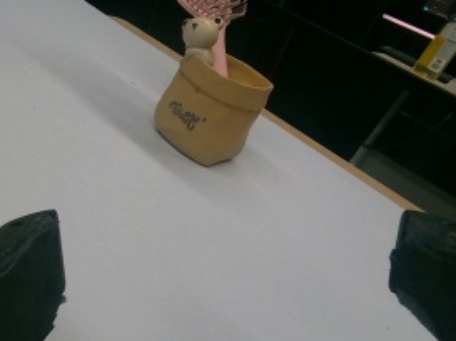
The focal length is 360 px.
**Question:** If the two objects switched spots, which would shift right in the camera's view, the pouch near (211, 104) or the bottle near (443, 45)?
**Answer:** The pouch.

**Question:** From the camera's view, which way should the pouch near (211, 104) not be slid if it is meant to get closer to the bottle near (443, 45) sideways: right or left?
**Answer:** Left.

**Question:** In a depth map where nearer surfaces are rendered brighter, which of the pouch near (211, 104) or the bottle near (443, 45) would appear brighter?
**Answer:** The pouch.

